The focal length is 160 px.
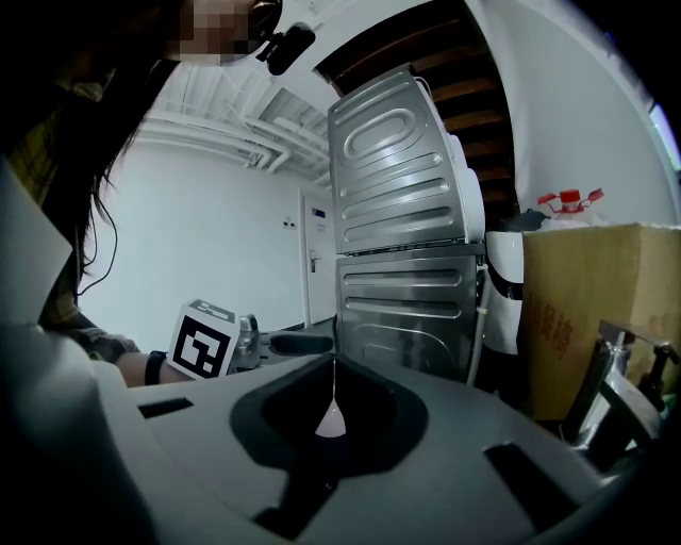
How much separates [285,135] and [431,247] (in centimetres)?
184.1

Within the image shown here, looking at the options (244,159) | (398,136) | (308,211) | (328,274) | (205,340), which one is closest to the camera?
(205,340)

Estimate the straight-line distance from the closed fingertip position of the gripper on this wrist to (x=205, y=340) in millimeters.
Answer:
116

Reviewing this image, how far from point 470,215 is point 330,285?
2.263 metres

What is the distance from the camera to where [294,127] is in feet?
4.100

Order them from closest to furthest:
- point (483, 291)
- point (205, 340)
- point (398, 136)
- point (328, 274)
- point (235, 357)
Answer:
point (205, 340) < point (235, 357) < point (483, 291) < point (398, 136) < point (328, 274)

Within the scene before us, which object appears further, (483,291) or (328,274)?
(328,274)

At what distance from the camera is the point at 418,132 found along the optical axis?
391 mm

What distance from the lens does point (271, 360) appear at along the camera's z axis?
0.539 feet

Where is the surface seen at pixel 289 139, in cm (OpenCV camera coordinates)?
(-52.4, -144.7, 140.5)

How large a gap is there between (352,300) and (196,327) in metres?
0.534

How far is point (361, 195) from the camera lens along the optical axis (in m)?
0.557

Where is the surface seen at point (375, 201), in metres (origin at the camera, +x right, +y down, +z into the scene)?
(0.127, -0.250, 0.524)

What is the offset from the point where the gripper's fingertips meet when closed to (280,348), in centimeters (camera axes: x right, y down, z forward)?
(-7.6, 5.4, 10.3)

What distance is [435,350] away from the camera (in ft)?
1.362

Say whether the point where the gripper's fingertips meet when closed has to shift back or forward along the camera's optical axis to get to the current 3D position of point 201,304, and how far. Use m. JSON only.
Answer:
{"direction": "forward", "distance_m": 0.040}

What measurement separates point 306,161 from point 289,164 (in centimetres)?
25.8

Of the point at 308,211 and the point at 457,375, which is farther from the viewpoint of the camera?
the point at 308,211

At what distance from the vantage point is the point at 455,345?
377 mm

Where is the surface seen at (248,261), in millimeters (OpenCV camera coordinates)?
(-1010, -139, 1666)

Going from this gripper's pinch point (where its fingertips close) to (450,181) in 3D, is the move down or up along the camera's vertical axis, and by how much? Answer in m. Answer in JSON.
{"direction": "up", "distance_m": 0.312}

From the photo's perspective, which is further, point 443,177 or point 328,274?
point 328,274

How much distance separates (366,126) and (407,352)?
0.862 metres

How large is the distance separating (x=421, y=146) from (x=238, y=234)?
1811mm

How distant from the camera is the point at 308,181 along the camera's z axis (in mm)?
2298

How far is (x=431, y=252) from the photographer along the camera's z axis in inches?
16.46

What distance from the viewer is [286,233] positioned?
2.034 metres
